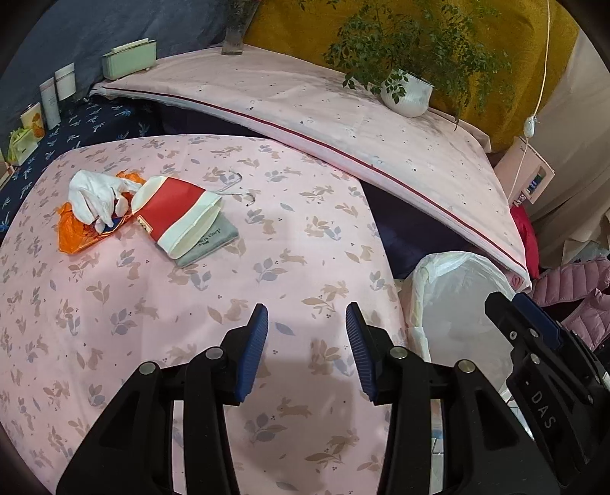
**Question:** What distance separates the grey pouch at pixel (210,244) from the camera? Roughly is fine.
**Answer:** 24 cm

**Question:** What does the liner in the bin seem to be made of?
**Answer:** Thin, translucent plastic

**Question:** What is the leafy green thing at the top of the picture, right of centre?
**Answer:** It's a plant with small green leaves in a white pot.

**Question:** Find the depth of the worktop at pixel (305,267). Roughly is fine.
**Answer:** 25 cm

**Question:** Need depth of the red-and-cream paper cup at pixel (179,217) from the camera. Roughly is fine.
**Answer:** 21 cm

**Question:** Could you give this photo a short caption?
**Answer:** A two-fingered gripper faces a pink patterned tablecloth with a few small items gathered on it.

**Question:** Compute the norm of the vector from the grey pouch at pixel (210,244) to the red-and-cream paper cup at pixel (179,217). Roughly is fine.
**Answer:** 4 cm

